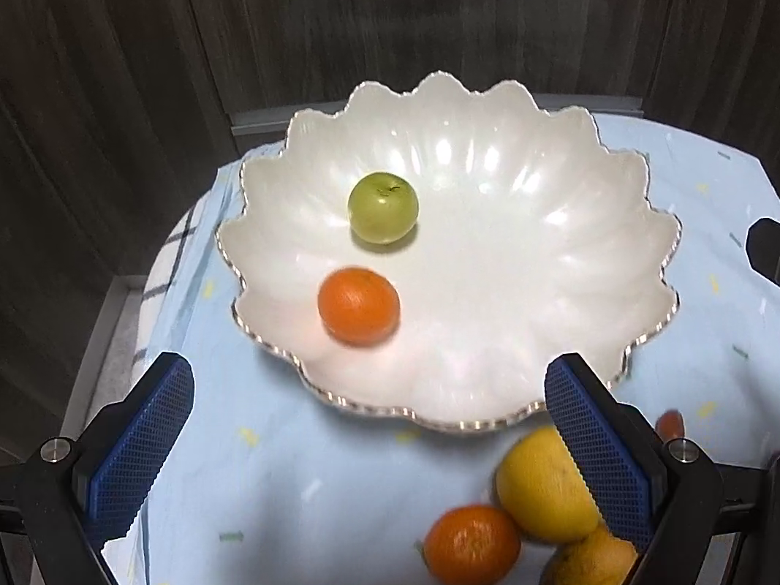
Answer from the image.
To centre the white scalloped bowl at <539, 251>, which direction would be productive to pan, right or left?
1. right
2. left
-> 1
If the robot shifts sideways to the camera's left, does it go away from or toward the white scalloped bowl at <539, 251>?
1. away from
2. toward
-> 1
